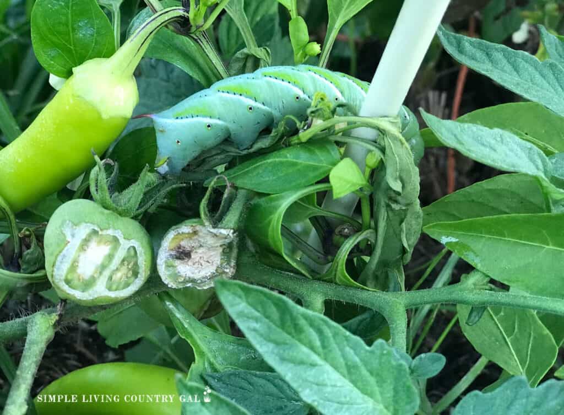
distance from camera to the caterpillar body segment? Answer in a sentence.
The caterpillar body segment is at a depth of 28.8 cm.
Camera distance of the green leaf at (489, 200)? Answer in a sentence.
Looking through the camera, the green leaf at (489, 200) is about 30.4 cm away.
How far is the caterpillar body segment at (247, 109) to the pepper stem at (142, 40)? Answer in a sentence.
The direct distance between the caterpillar body segment at (247, 109) and the pepper stem at (142, 40) works out to 3.8 cm.
